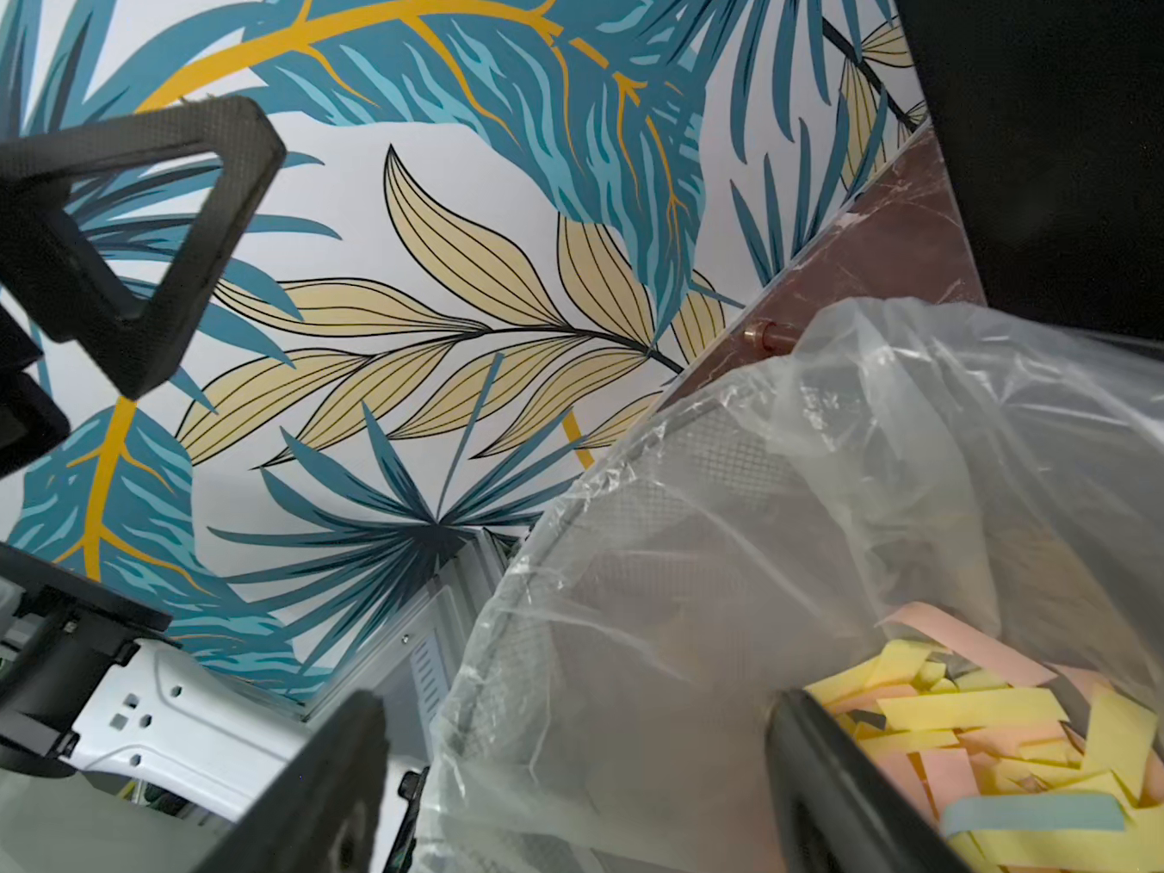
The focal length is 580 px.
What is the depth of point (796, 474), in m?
0.195
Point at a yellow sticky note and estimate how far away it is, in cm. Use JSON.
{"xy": [1015, 706], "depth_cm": 26.0}
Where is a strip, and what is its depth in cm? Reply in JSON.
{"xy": [981, 648], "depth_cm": 25.3}
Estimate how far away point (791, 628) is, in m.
0.275
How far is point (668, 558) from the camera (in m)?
0.230
